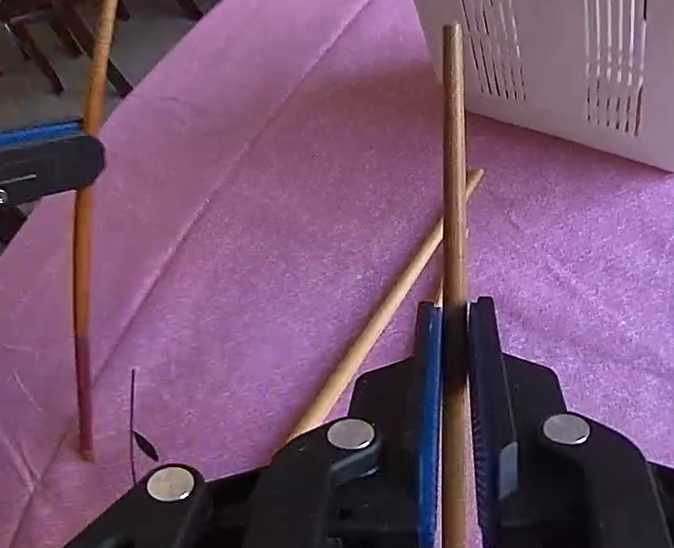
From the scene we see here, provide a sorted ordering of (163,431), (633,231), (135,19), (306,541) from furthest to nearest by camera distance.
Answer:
(135,19) > (163,431) > (633,231) > (306,541)

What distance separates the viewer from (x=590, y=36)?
0.600ft

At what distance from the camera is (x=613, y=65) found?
0.189 metres

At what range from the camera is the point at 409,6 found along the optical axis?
339 mm

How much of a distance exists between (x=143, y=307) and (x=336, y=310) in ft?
0.356

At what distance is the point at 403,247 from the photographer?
254 millimetres

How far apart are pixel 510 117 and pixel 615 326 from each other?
115 millimetres

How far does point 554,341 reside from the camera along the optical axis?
0.210 metres

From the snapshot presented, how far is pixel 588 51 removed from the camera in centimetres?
19.0

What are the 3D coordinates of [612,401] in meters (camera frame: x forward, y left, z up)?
(0.191, -0.099, -0.050)

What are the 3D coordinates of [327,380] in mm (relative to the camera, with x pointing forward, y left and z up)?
(234, 5, -44)

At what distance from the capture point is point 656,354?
0.626 feet

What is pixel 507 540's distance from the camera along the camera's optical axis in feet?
0.232

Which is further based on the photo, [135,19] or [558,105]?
[135,19]

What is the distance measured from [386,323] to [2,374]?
242 millimetres

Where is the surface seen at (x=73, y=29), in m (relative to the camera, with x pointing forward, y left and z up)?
(1.516, 0.842, 0.697)

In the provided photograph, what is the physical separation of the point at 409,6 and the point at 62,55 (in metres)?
2.222

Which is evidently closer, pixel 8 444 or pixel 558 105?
pixel 558 105

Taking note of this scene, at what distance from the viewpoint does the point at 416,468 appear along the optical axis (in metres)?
0.082

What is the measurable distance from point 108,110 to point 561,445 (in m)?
1.894

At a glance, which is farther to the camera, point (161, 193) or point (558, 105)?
point (161, 193)

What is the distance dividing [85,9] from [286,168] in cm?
230.6

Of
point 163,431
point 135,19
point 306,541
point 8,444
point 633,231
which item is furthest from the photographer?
point 135,19
